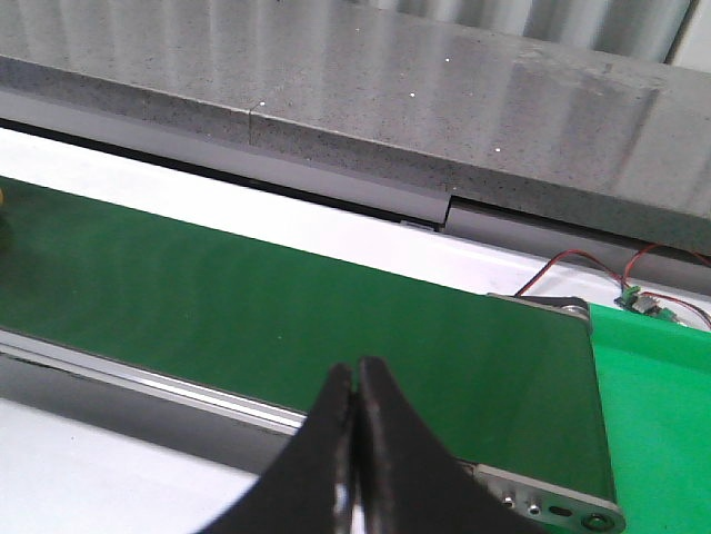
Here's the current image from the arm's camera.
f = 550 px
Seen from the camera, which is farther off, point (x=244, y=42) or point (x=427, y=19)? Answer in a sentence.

From the camera's viewpoint, the farther of point (x=244, y=42) and point (x=427, y=19) is point (x=427, y=19).

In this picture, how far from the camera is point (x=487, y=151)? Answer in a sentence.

The photo places point (x=487, y=151) at a depth of 0.577 meters.

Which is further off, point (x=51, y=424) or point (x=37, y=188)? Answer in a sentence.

Of the two, point (x=51, y=424) and point (x=37, y=188), the farther is point (x=37, y=188).

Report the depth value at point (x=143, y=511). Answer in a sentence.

The range from the camera to point (x=143, y=511) is 0.326 meters.

